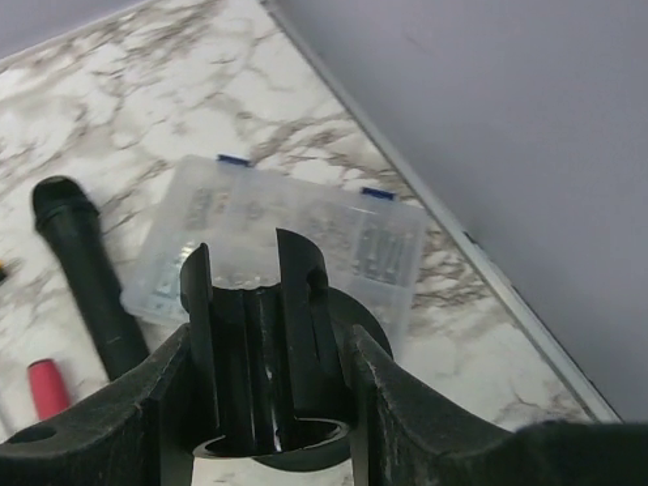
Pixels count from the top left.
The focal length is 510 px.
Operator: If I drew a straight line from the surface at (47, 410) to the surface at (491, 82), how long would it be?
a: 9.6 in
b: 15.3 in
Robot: b
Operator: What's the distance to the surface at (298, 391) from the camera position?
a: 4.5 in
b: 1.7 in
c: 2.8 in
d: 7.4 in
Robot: a
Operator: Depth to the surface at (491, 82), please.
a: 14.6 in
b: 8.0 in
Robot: a
